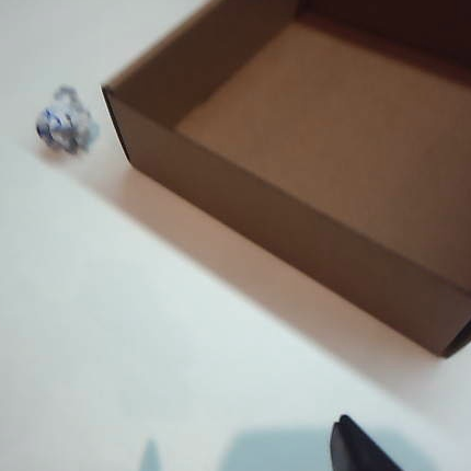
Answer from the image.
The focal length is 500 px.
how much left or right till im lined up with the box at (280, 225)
4 centimetres to the right
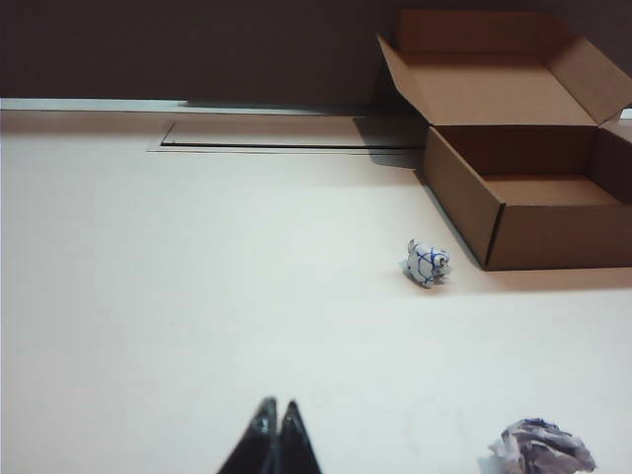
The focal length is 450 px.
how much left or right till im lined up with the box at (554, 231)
19 centimetres to the right
